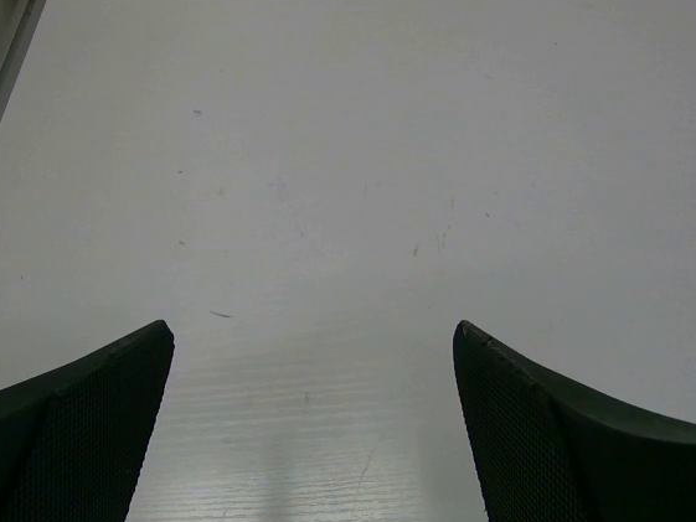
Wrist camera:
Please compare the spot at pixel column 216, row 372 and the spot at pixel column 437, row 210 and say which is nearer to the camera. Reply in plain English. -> In the comparison between the spot at pixel column 216, row 372 and the spot at pixel column 437, row 210, the closer to the camera is the spot at pixel column 216, row 372.
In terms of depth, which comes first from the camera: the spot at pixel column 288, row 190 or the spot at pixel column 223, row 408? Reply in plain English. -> Looking at the spot at pixel column 288, row 190 and the spot at pixel column 223, row 408, the camera sits closer to the spot at pixel column 223, row 408.
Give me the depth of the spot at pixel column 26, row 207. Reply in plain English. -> The depth of the spot at pixel column 26, row 207 is 30.3 centimeters.
